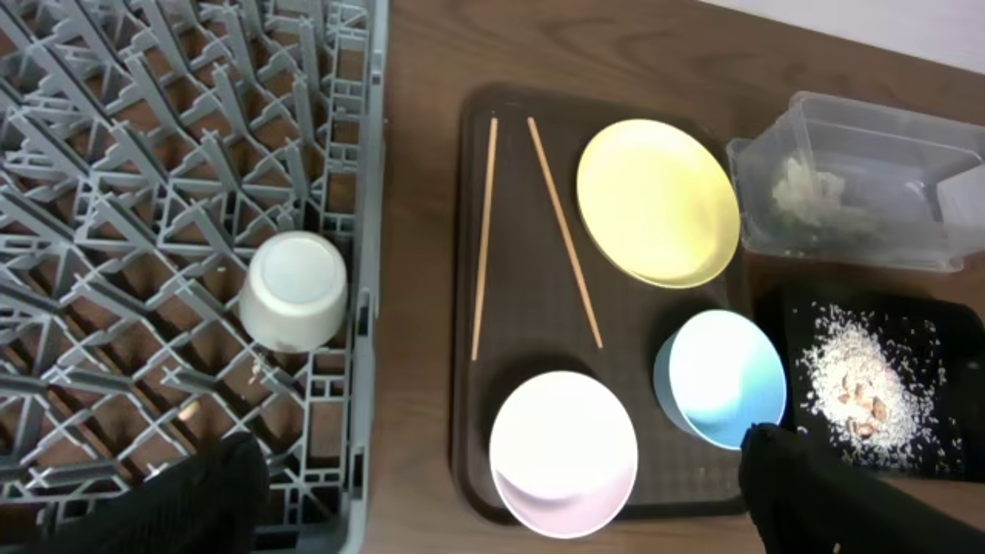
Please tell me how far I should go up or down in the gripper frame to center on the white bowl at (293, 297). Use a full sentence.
The up/down offset of the white bowl at (293, 297) from the tool axis, in the gripper's frame, is 7.2 centimeters down.

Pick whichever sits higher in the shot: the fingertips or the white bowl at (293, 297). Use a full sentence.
The white bowl at (293, 297) is higher in the shot.

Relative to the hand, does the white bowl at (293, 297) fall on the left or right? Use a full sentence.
Relative to the end effector, the white bowl at (293, 297) falls on the left.

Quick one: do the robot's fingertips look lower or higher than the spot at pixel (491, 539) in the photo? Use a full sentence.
In the photo, the robot's fingertips appear higher than the spot at pixel (491, 539).

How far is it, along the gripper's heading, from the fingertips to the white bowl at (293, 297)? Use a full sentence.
Moving straight along its axis, the tool tip reaches the level of the white bowl at (293, 297) after 19.6 centimeters.

